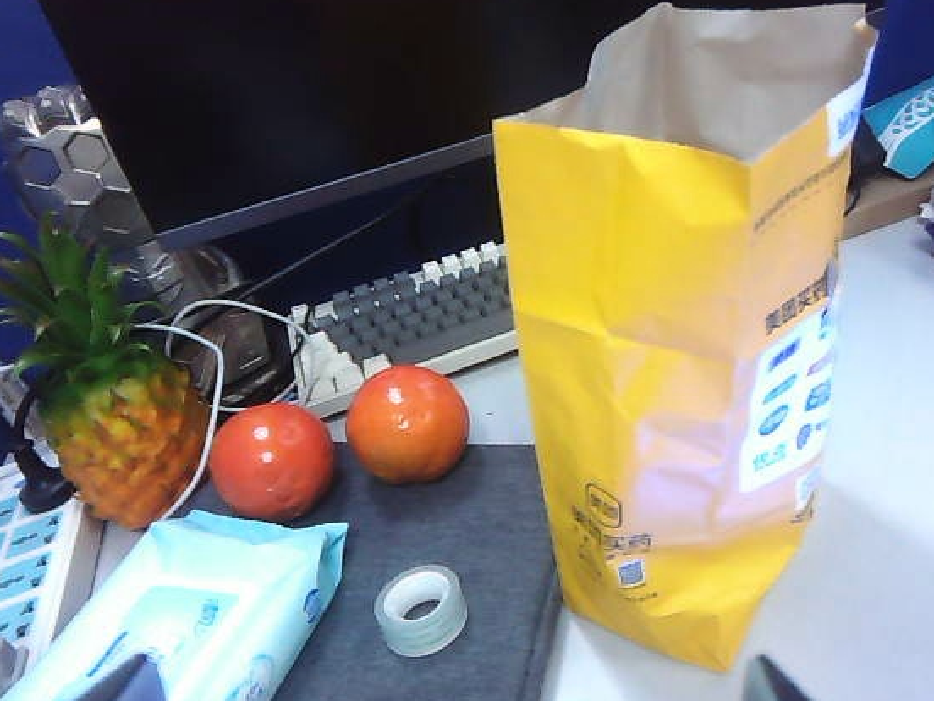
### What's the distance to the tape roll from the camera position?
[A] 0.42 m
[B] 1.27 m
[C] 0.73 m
[A]

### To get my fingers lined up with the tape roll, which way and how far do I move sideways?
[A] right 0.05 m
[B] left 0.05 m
[B]

